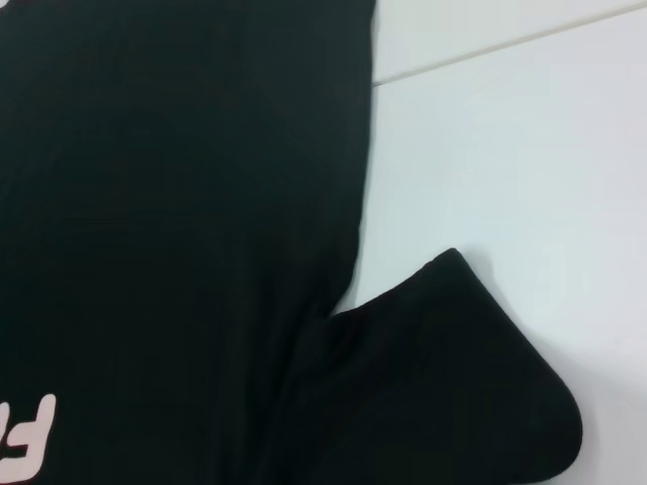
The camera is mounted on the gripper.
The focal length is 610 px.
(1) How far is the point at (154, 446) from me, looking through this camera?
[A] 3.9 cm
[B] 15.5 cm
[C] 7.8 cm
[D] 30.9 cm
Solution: D
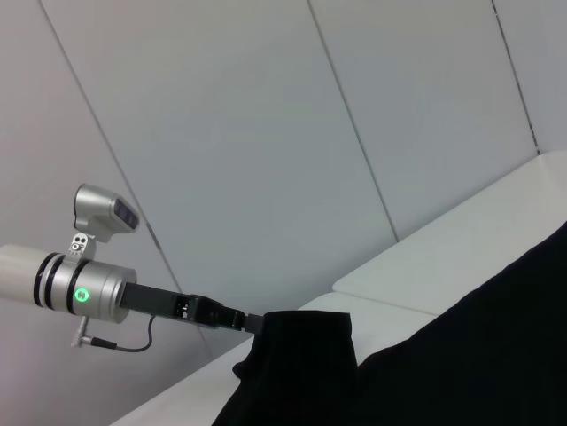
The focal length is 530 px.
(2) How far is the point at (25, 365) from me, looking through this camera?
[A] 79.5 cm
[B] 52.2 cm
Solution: A
